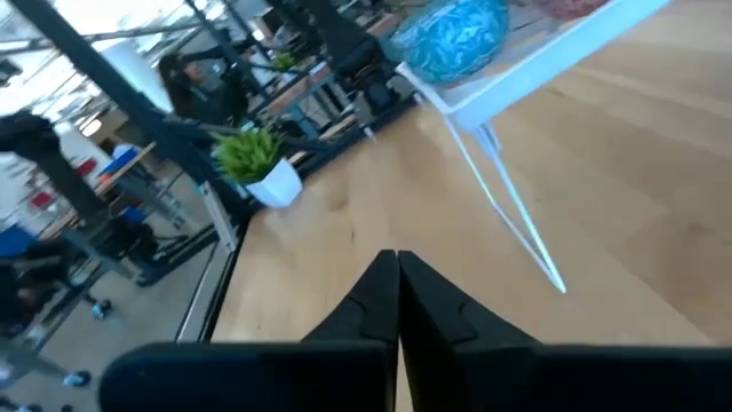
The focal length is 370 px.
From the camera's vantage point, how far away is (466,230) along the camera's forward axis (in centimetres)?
34.1

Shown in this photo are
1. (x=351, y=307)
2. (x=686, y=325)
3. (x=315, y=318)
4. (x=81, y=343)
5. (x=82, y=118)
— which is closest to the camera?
(x=351, y=307)

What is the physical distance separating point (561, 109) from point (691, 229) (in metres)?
0.21

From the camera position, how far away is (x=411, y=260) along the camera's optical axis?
97 mm

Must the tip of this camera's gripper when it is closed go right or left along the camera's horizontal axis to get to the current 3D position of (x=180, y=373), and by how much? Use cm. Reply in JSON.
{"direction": "left", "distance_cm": 2.8}

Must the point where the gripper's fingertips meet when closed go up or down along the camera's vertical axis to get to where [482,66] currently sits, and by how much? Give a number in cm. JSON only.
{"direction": "up", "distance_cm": 9.3}

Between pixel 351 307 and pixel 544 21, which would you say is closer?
pixel 351 307

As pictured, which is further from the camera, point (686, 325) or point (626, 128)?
point (626, 128)

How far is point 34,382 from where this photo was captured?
10.268ft

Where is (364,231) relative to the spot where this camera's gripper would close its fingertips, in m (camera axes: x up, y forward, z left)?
(-0.013, 0.336, 0.011)

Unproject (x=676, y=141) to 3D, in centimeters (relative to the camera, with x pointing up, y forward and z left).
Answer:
(4.8, 27.6, -23.4)

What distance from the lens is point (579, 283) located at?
240mm

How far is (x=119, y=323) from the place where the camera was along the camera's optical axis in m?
3.35

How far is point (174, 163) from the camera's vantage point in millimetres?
684

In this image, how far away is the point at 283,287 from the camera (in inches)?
18.30

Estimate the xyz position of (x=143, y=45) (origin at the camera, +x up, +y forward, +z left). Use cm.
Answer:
(167.2, 384.0, 231.4)

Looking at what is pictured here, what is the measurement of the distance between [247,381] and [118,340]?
12.444ft

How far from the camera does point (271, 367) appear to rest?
0.03m

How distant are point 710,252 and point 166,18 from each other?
15.670 ft

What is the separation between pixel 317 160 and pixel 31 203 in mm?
3619

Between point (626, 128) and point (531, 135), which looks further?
point (531, 135)

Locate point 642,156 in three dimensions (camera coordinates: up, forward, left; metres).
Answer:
(0.038, 0.284, -0.215)

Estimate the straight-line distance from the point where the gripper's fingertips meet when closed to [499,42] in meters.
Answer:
0.15

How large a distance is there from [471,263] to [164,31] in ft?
15.23

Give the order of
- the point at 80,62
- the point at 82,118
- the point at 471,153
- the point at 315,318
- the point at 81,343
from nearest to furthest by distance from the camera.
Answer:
the point at 315,318
the point at 471,153
the point at 80,62
the point at 81,343
the point at 82,118

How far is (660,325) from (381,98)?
554 millimetres

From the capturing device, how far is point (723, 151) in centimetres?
24.7
